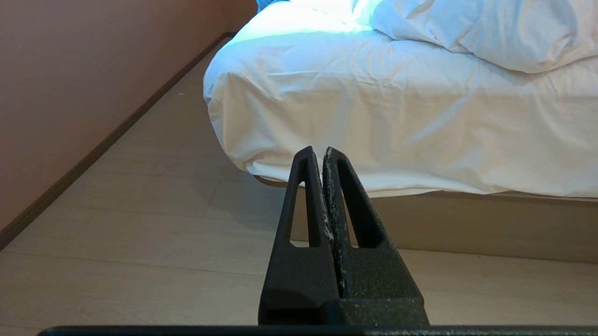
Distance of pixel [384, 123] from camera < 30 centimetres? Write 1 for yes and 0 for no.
0
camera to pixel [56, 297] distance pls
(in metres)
About 0.815 metres
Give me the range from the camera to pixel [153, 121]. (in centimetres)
About 153.6 centimetres
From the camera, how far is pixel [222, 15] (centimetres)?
About 259.5 centimetres
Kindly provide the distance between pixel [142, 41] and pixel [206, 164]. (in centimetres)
About 80.8 centimetres
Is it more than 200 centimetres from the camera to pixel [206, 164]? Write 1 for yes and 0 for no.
0
